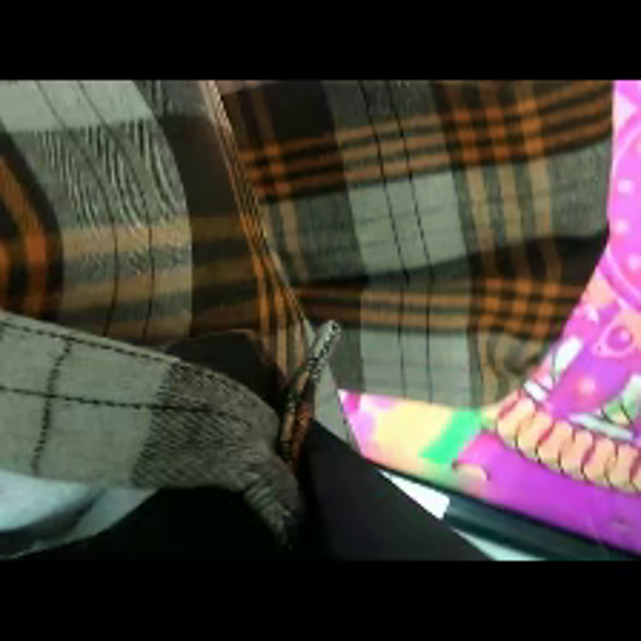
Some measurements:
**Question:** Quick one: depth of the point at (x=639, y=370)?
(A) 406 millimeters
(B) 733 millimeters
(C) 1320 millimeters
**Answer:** A

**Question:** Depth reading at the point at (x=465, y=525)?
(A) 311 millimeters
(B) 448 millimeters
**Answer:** B

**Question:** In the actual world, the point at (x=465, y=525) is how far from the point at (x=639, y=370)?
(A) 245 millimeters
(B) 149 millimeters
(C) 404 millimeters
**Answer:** B

